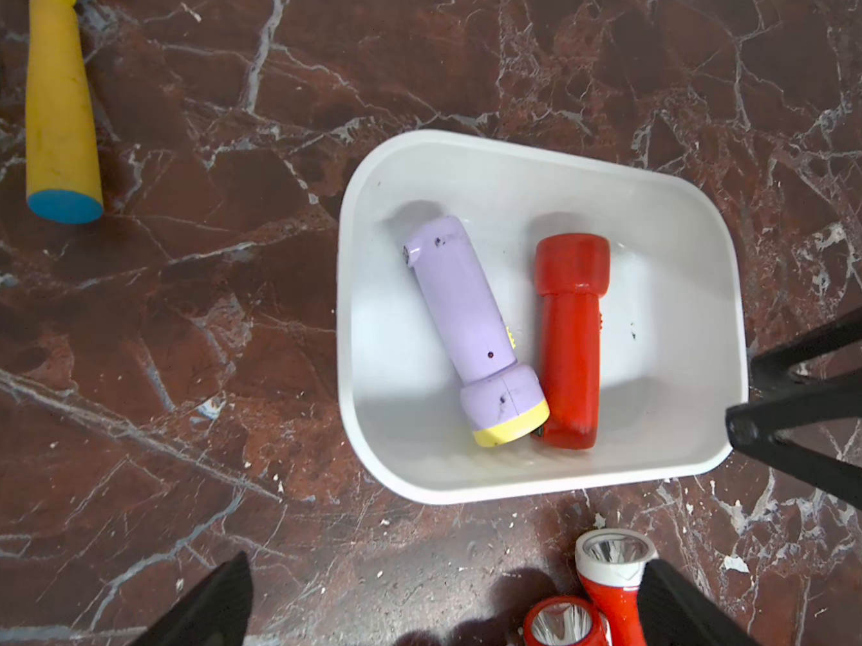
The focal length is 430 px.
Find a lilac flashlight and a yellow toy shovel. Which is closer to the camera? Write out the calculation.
Lilac flashlight: pixel (468, 326), depth ≈ 23.6 cm
Yellow toy shovel: pixel (58, 107), depth ≈ 18.9 cm
Depths: 18.9 < 23.6
Closer to the camera: yellow toy shovel
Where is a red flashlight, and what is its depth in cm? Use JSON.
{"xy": [569, 341], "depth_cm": 26.1}
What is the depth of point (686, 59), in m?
0.374
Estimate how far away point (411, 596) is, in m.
0.247
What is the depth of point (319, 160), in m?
0.254
